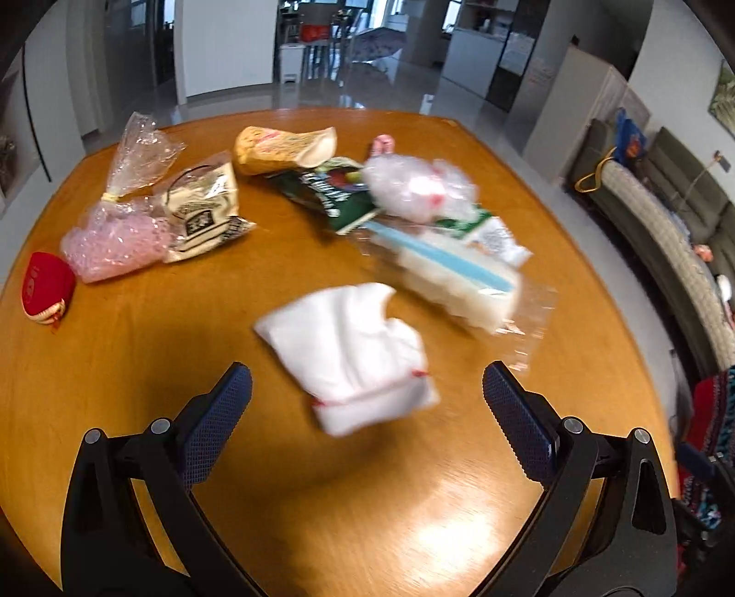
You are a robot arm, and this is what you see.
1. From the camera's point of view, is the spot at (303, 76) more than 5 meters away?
no
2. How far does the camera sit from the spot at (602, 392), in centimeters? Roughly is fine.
17 centimeters
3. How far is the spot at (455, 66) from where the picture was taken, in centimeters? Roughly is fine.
294 centimeters
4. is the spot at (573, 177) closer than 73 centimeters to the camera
no
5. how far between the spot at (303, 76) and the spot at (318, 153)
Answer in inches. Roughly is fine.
111 inches
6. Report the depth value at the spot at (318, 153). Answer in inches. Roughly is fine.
9 inches
